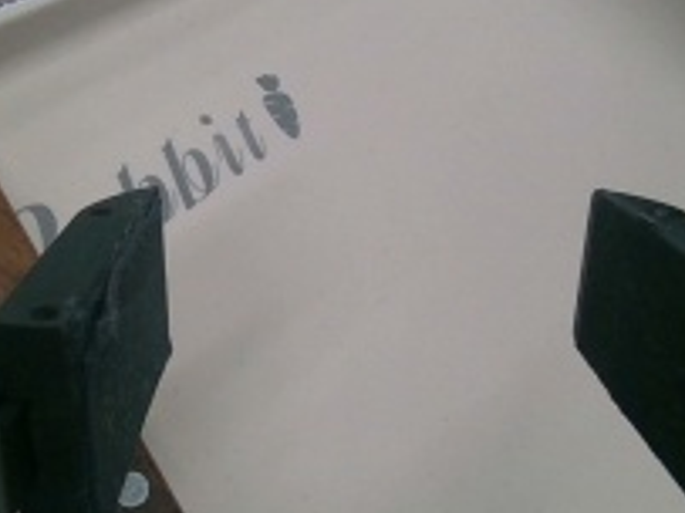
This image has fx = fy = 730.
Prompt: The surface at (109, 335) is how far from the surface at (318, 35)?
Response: 14.8 cm.

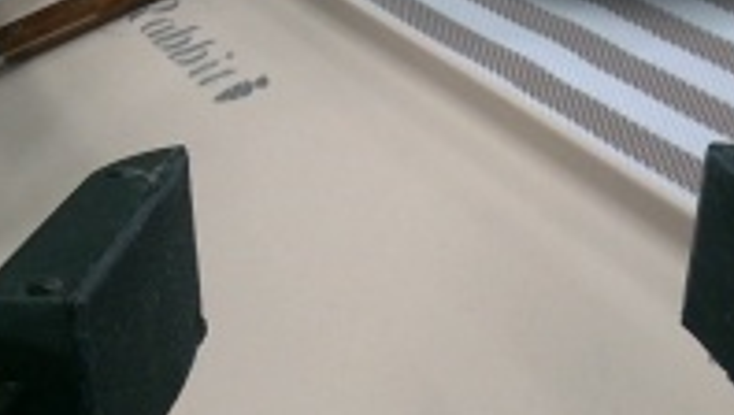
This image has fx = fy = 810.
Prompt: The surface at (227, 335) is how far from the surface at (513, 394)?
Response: 7.9 cm.

